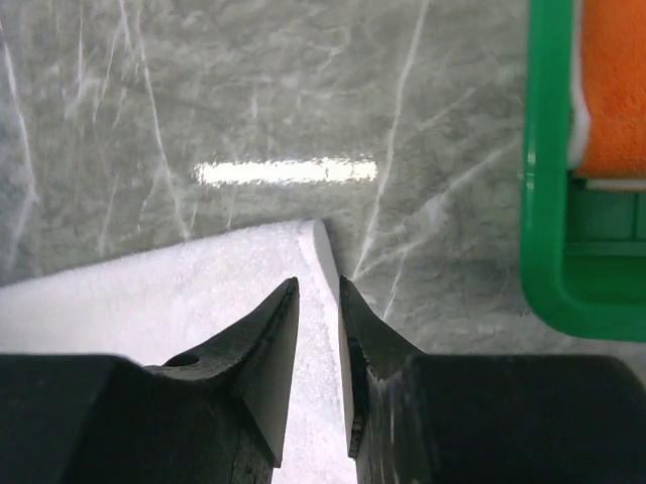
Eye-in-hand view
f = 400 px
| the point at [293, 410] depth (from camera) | 22.1 centimeters. |
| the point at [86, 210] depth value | 25.4 centimeters. |
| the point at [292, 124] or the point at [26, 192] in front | The point at [292, 124]. |
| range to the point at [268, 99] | 20.4 centimeters. |
